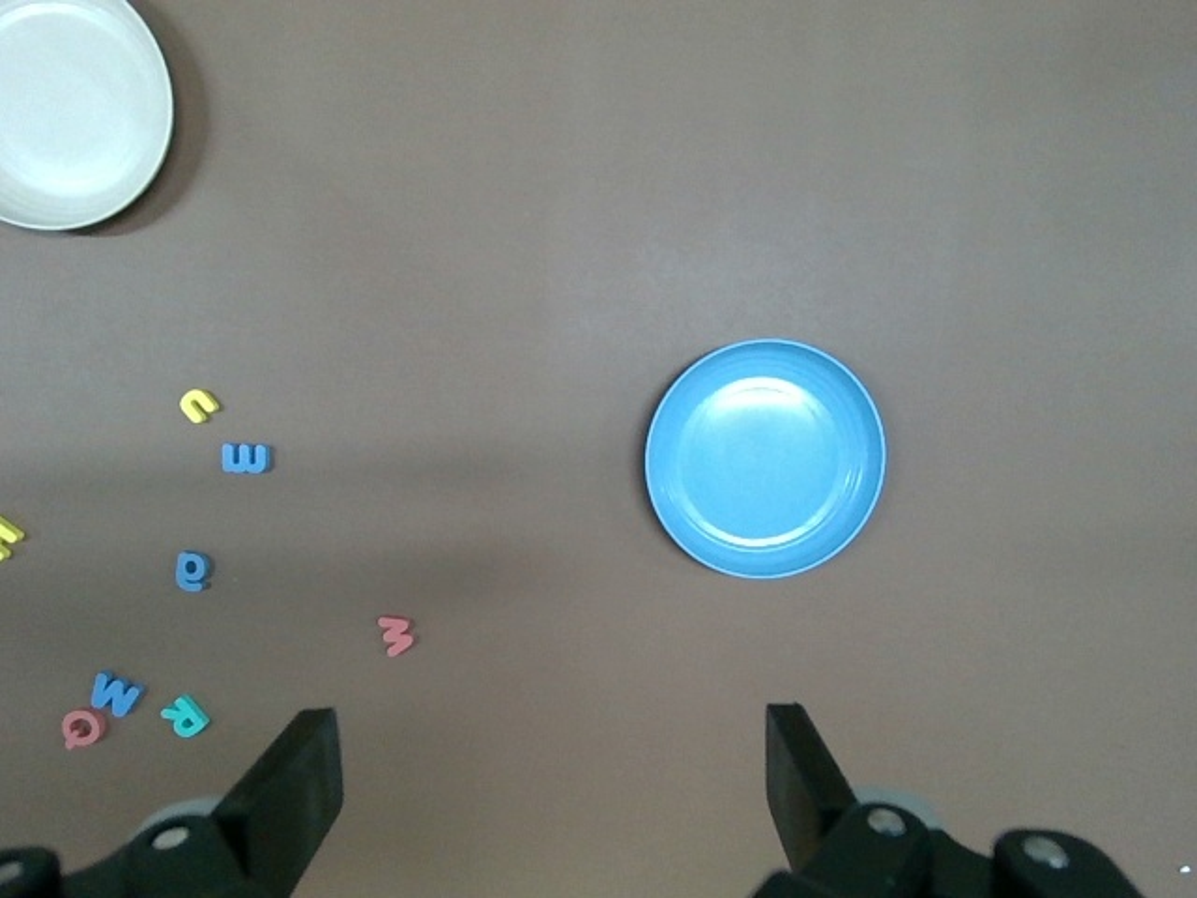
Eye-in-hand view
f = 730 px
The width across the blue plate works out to 196 millimetres.
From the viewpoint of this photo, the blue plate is 606 millimetres away.
